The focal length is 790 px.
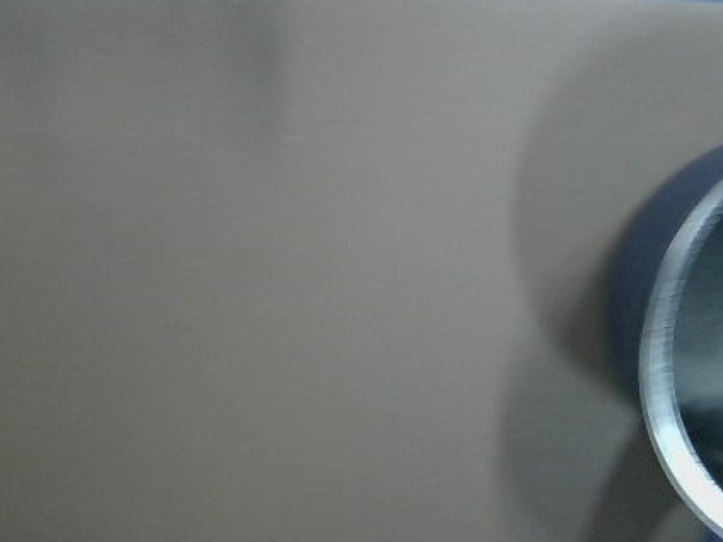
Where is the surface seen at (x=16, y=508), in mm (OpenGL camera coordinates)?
(-168, -116, -398)

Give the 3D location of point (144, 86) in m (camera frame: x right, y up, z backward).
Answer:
(-0.099, 0.085, -0.368)

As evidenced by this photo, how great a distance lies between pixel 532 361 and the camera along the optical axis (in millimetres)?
374

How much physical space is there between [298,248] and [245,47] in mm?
95

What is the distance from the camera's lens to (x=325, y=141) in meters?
0.366

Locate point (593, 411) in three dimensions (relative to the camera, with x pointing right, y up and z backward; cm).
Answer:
(11.1, -6.7, -37.5)

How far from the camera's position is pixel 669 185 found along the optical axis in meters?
0.357

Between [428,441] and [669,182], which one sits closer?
[669,182]

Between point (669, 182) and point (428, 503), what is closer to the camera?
point (669, 182)

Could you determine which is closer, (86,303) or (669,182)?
(669,182)

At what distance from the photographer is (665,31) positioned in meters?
0.351

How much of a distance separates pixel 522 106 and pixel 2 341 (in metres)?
0.268

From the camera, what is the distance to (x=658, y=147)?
0.358 meters

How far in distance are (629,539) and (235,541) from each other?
7.55 inches

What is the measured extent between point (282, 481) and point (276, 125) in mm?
170

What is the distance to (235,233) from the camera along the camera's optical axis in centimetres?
37.4

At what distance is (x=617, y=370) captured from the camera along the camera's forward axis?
37.2 centimetres

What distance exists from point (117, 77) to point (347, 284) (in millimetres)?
142

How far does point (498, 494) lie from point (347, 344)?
103mm

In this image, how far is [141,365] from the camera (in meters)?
0.385

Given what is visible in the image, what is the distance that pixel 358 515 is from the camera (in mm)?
388
